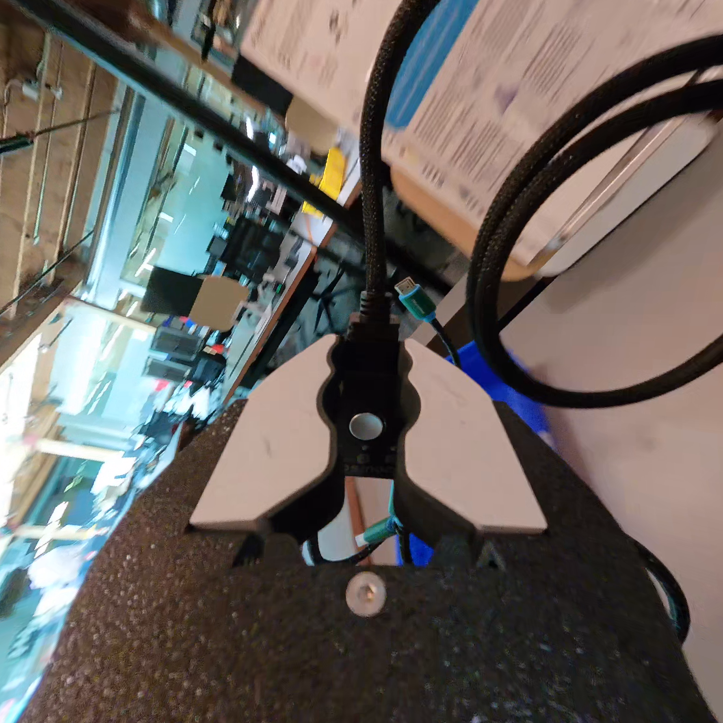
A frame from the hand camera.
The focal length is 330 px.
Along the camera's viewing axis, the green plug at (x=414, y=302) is 5in out.
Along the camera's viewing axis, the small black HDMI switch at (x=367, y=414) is 5in out.
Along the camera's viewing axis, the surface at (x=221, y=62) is 196in out.
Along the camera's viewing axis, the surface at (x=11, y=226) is 183in out.
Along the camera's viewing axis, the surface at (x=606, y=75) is 13in out.
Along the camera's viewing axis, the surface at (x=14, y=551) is 173in out.
